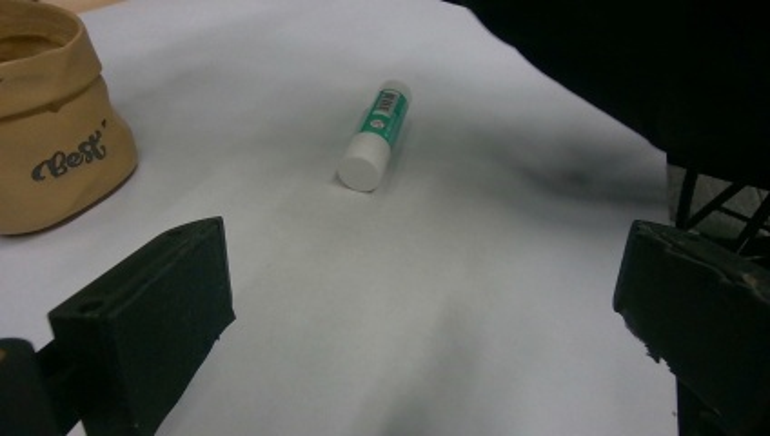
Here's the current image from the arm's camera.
Q1. Say someone nudges the tan cup straight away from the middle of the picture. Would it slide right or left?
A: right
B: left
A1. B

Q2. Suppose the picture is rotated 270 degrees clockwise. Is the tan cup then in the top or bottom half?
A: bottom
B: top
A2. A

